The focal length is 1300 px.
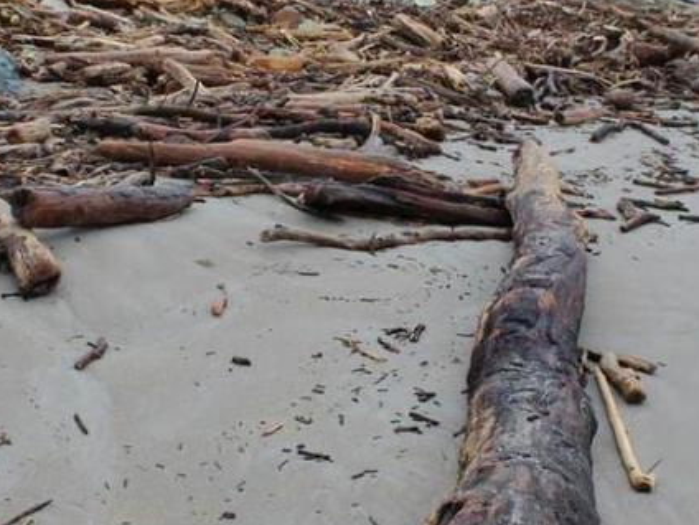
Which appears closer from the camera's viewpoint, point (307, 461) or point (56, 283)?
point (307, 461)

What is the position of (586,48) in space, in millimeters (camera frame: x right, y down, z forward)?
(2502, -2263, 13833)

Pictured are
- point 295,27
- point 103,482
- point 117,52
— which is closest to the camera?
point 103,482

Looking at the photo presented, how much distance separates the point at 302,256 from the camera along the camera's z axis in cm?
579

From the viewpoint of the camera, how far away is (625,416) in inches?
182

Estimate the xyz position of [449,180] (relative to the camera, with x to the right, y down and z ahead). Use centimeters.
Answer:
(56, -46, 738)

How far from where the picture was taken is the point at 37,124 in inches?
290

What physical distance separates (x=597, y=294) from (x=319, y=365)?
1.68 metres

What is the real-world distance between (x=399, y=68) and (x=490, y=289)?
18.9 ft

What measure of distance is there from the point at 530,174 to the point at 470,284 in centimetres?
165

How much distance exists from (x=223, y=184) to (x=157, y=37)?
4.86 metres

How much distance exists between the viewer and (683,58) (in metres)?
13.9

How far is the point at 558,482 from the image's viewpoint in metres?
3.61

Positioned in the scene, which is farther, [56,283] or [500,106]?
[500,106]

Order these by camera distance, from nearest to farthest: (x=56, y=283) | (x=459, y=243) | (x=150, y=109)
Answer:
(x=56, y=283), (x=459, y=243), (x=150, y=109)

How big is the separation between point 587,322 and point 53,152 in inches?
122

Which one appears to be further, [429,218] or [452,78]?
[452,78]

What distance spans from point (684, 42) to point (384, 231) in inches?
345

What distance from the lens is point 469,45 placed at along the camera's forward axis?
1351cm

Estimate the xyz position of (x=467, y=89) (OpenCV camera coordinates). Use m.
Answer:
(0.95, -1.39, 10.53)

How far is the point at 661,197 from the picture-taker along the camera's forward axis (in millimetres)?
7779

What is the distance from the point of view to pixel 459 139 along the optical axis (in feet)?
28.8

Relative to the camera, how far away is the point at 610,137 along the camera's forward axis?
9.64 meters
